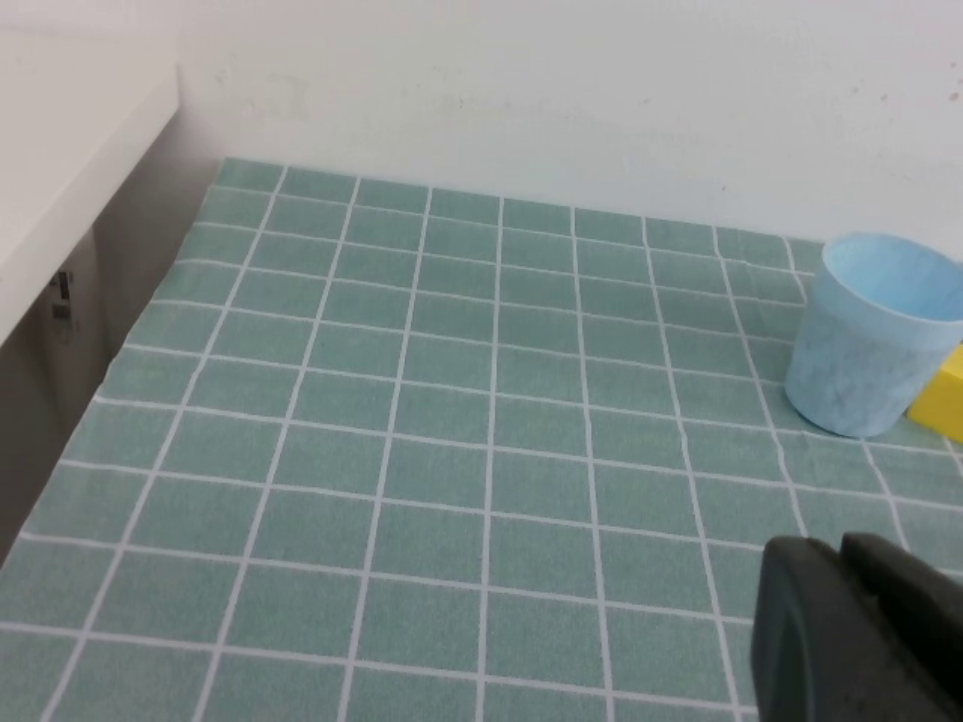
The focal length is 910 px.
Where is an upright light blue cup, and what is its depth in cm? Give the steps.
Position in the image: (870, 355)
Edges: (850, 434), (907, 241)
Span in pixels = √((907 − 850)² + (434 − 241)²) = 201 px
True span ≈ 10.9 cm
Depth = focal length × true span ÷ span in pixels = 910 × 10.9 ÷ 201 = 49.3 cm
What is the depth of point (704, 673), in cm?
36.9
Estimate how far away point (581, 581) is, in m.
0.395
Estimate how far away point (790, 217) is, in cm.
66.4
